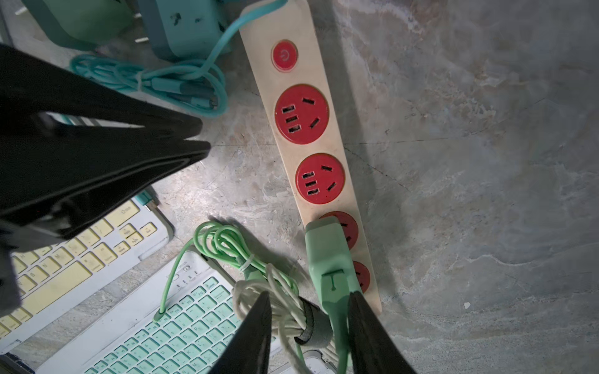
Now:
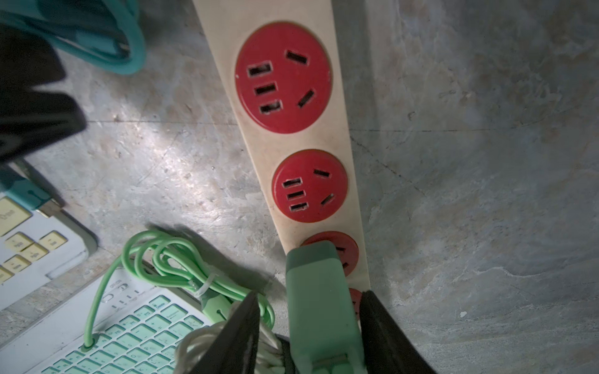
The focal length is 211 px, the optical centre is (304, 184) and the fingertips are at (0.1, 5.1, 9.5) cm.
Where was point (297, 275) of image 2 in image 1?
[312, 234]
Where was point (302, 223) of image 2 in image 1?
[316, 205]
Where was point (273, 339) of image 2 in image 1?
[296, 299]
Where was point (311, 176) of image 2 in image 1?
[320, 170]
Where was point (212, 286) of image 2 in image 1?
[252, 263]
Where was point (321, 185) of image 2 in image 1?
[327, 176]
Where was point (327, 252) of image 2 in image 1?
[332, 220]
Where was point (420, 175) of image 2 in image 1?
[401, 174]
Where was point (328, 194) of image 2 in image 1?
[332, 182]
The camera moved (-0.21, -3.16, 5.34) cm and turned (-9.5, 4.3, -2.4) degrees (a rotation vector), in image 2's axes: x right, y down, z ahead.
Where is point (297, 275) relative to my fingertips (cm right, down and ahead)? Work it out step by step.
Match in image 1: (312, 234)
Lens distortion: small
Without the rotation = (312, 234) rotated by (9.5, -4.3, 2.4) degrees = (295, 198)
Disparity in y = 198 − 275 = -77 px
Pixels from centre = 198 − 184 = 14 px
Depth = (focal length × move down − pixels from centre × move ahead) ÷ disparity = (211 × (-3.16) − 14 × 5.34) ÷ (-77) = (-666.76 − 74.76) ÷ (-77) = -741.52 ÷ (-77) = 9.6 cm
Right of the camera ≈ -0.3 cm
Down from the camera ≈ 3.9 cm
Offset = (right, down, depth) − fingertips = (-0.3, 3.9, 9.6) − (0.1, 5.1, 9.5) = (-0.4, -1.2, 0.1) cm
Between the fingers? maybe
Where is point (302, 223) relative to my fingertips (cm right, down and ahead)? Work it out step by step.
Match in image 1: (316, 205)
Lens distortion: small
Without the rotation = (316, 205) rotated by (9.5, -4.3, 2.4) degrees = (300, 170)
Disparity in y = 170 − 223 = -53 px
Pixels from centre = 170 − 184 = -14 px
Depth = (focal length × move down − pixels from centre × move ahead) ÷ disparity = (211 × (-3.16) − (-14) × 5.34) ÷ (-53) = (-666.76 − (-74.76)) ÷ (-53) = -592 ÷ (-53) = 11.2 cm
Right of the camera ≈ -0.1 cm
Down from the camera ≈ 1.9 cm
Offset = (right, down, depth) − fingertips = (-0.1, 1.9, 11.2) − (0.1, 5.1, 9.5) = (-0.2, -3.2, 1.7) cm
Between the fingers? no
